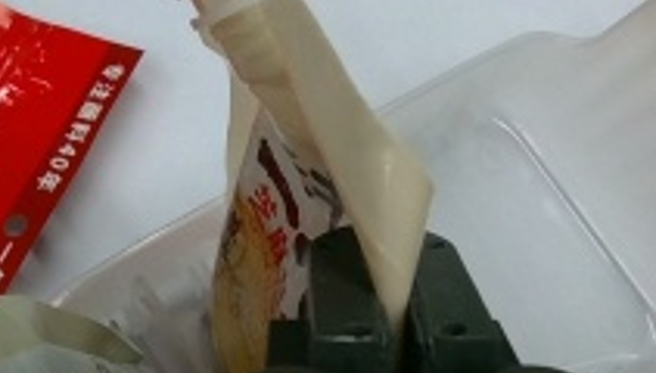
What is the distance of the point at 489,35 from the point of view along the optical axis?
1.040 ft

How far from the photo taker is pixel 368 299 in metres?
0.088

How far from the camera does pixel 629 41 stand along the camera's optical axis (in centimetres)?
24.3

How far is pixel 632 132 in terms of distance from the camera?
0.850ft

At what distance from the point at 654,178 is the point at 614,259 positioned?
0.042 metres

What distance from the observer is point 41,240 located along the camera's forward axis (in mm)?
228

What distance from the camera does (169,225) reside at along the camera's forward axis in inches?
9.09

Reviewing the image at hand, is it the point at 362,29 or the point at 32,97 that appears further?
the point at 362,29

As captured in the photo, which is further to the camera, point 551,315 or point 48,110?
point 551,315

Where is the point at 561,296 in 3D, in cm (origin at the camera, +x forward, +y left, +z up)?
(27.5, -9.5, -4.5)

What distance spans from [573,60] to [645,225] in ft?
0.240

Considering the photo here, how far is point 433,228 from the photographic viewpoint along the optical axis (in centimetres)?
27.1

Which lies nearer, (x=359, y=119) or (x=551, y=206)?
(x=359, y=119)

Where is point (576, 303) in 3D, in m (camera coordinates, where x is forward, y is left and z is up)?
(0.275, -0.102, -0.048)

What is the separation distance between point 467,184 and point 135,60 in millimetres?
140

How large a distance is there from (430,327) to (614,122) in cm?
21.1

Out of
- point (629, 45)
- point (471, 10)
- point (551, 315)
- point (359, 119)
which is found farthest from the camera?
point (471, 10)

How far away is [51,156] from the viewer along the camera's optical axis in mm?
227

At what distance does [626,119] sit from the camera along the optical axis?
25.8 cm

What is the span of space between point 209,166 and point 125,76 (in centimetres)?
4.4

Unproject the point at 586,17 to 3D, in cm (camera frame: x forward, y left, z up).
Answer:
(33.8, -12.6, 8.2)

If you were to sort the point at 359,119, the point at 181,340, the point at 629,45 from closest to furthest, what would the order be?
the point at 359,119
the point at 181,340
the point at 629,45

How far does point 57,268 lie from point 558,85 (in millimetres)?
199
